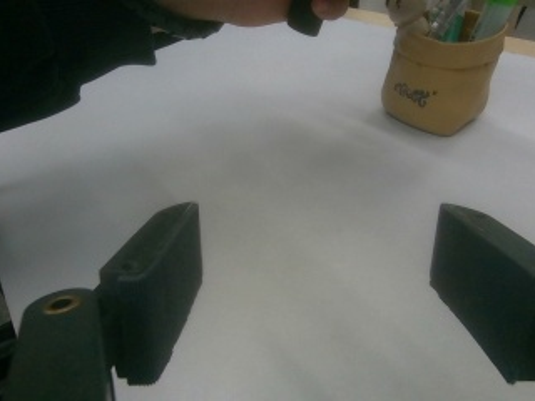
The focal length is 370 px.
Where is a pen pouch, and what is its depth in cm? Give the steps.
Location: (438, 79)
Edge pixels: (394, 55), (488, 83)
Size in pixels = sqrt((488 - 394)^2 + (83 - 55)^2) = 98 px
True size ≈ 7.4 cm
Depth = focal length * true size / size in pixels = 370 * 7.4 / 98 = 27.9 cm
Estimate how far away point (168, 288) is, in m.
0.077
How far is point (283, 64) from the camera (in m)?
0.439
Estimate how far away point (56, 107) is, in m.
0.244
